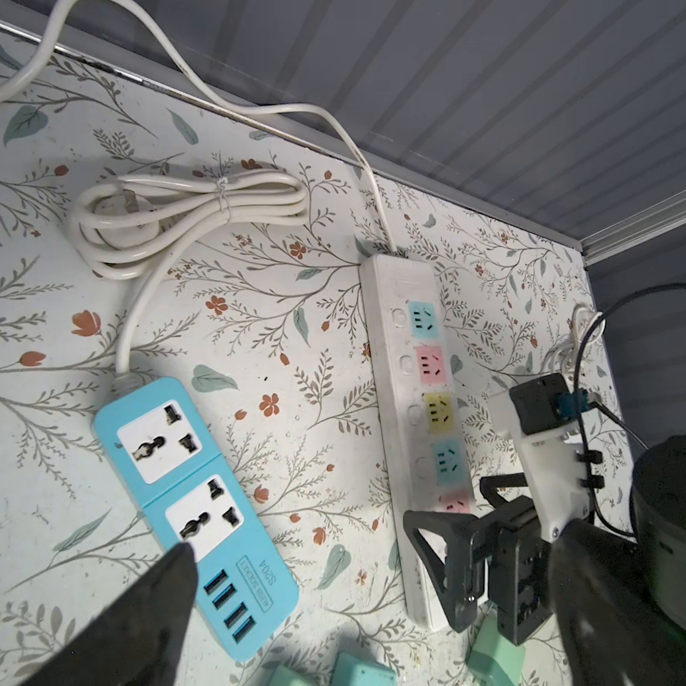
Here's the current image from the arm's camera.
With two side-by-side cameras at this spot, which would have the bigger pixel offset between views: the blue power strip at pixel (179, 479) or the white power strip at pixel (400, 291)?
the blue power strip
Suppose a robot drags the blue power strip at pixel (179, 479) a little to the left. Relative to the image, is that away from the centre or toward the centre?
away from the centre
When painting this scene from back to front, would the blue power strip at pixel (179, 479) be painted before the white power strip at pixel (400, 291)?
no
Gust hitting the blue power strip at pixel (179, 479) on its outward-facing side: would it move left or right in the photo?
right
